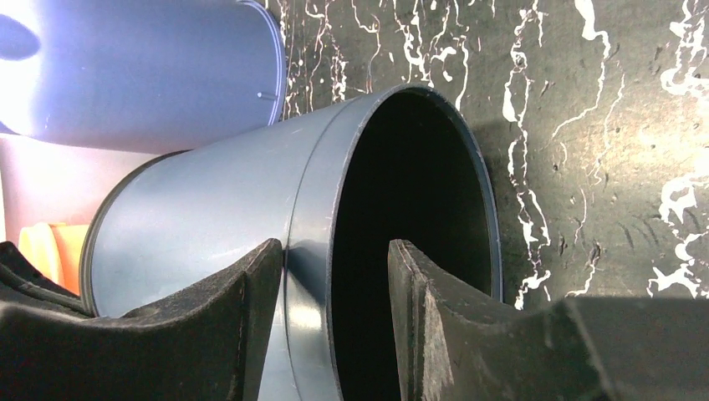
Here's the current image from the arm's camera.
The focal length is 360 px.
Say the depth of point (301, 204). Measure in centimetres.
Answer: 15 cm
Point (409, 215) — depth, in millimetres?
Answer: 275 mm
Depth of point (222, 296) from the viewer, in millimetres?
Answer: 84 mm
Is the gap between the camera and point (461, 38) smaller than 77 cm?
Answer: yep
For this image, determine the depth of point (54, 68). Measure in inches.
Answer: 13 in
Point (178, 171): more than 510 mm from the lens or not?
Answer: nope
